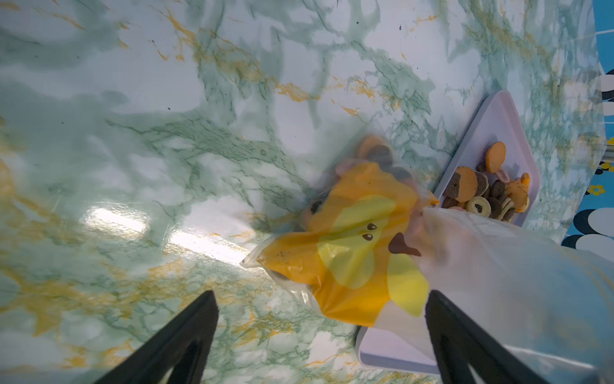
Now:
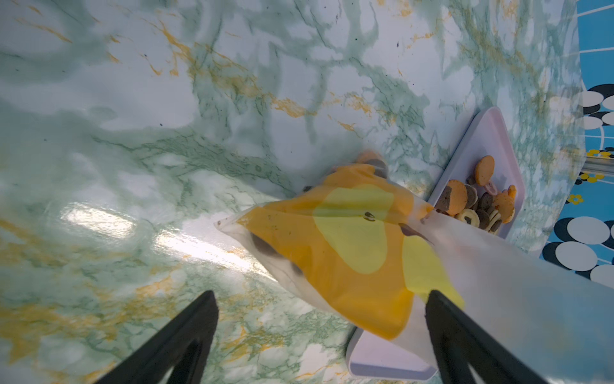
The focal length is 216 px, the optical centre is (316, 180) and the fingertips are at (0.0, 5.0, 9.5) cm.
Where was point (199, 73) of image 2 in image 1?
[204, 58]
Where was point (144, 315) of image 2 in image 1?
[156, 295]
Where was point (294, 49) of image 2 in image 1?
[296, 33]
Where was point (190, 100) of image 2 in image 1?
[195, 85]
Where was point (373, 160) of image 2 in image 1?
[378, 146]
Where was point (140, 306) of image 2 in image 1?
[153, 286]
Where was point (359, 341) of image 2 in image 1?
[368, 331]
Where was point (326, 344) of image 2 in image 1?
[335, 332]
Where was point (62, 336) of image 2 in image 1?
[82, 312]
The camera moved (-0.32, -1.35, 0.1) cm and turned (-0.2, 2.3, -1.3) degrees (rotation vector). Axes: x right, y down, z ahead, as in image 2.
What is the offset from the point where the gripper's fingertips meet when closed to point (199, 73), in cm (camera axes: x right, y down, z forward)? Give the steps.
Match in image 1: (204, 58)
Lens distortion: small
Without the rotation = (204, 58) rotated by (0.2, -2.3, 1.3) degrees = (195, 52)
Disparity in y = 52 − 73 = -21 px
Pixels from centre = 52 − 180 = -128 px
Depth = (focal length × move down − pixels from centre × move ahead) / disparity = (216 × (-1.35) − (-128) × 0.1) / (-21) = (-291.6 − (-12.8)) / (-21) = -278.8 / (-21) = 13.3 cm
Right of the camera ≈ -7.3 cm
Down from the camera ≈ -6.2 cm
Offset = (right, down, depth) − fingertips = (-7.3, -6.2, 13.3) − (0.0, 5.0, 9.5) = (-7.3, -11.2, 3.8) cm
Is that point where the fingertips would close? no
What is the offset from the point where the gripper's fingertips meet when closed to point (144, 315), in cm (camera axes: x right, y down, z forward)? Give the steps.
Match in image 1: (156, 295)
Lens distortion: small
Without the rotation = (156, 295) rotated by (0.2, -2.3, 1.3) degrees = (140, 294)
Disparity in y = 294 − 315 = -21 px
Pixels from centre = 294 − 180 = 114 px
Depth = (focal length × move down − pixels from centre × move ahead) / disparity = (216 × (-1.35) − 114 × 0.1) / (-21) = (-291.6 − 11.4) / (-21) = -303 / (-21) = 14.4 cm
Right of the camera ≈ -11.6 cm
Down from the camera ≈ 8.5 cm
Offset = (right, down, depth) − fingertips = (-11.6, 8.5, 14.4) − (0.0, 5.0, 9.5) = (-11.6, 3.5, 4.9) cm
Is that point where the fingertips would close? no
